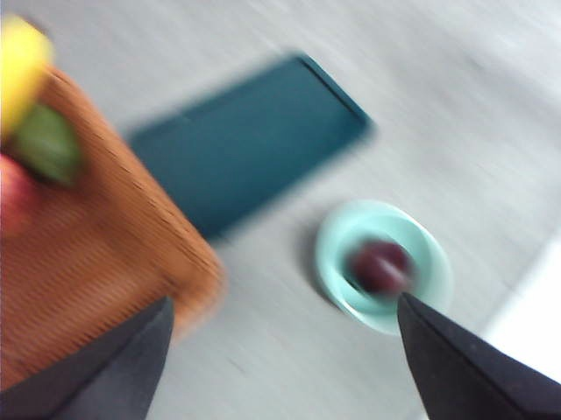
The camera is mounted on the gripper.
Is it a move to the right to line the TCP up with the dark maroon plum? Yes.
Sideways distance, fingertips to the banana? Left: 0.217 meters.
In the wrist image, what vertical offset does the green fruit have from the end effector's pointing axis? Up: 0.002 meters.
